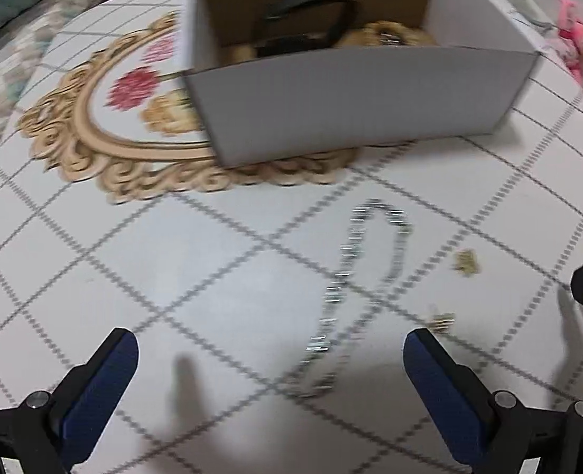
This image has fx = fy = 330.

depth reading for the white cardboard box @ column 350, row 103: 14.0 cm
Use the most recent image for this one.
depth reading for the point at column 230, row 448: 12.4 cm
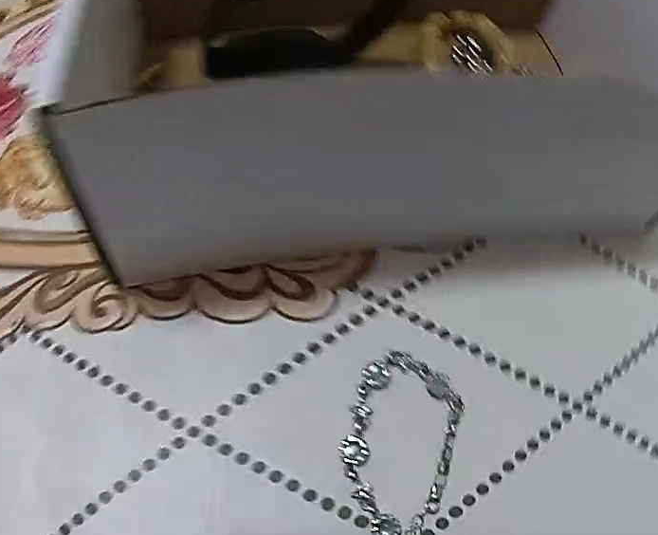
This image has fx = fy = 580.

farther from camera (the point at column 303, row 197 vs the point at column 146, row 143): the point at column 303, row 197
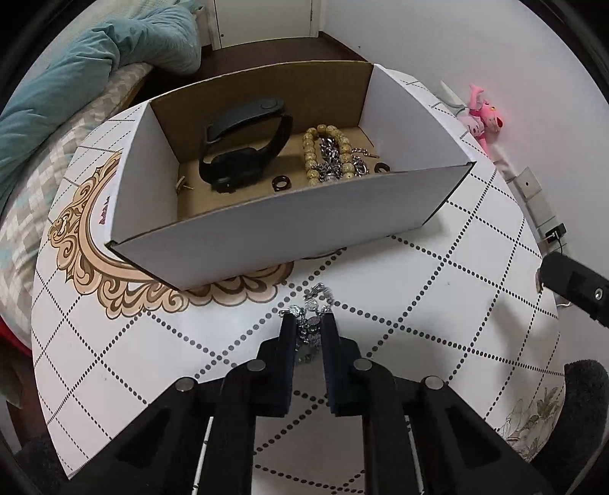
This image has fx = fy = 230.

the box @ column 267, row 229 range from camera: 10.0 cm
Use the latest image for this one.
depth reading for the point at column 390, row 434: 4.6 cm
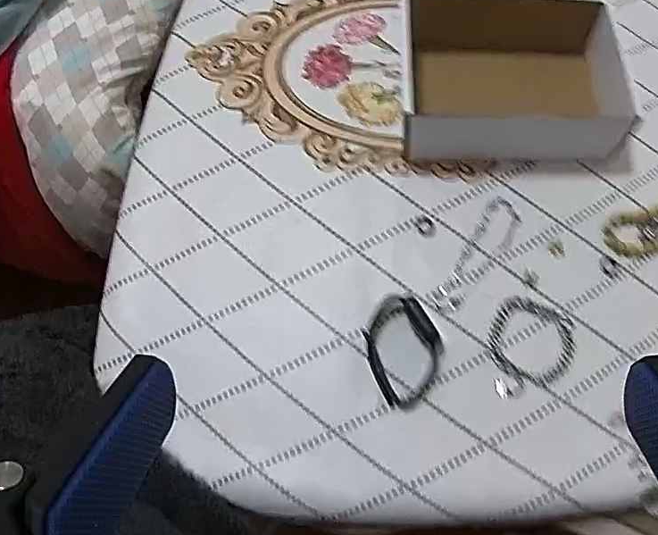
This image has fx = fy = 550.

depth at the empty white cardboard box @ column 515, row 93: 44.0 cm
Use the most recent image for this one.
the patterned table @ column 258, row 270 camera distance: 42.1 cm
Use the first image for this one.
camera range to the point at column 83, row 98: 21.2 cm
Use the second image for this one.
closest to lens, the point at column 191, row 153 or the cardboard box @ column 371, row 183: the point at column 191, row 153
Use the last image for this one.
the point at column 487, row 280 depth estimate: 40.1 cm
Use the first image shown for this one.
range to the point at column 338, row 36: 18.0 cm
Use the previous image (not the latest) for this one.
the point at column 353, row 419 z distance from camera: 11.2 cm
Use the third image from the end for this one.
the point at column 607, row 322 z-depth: 17.0 cm
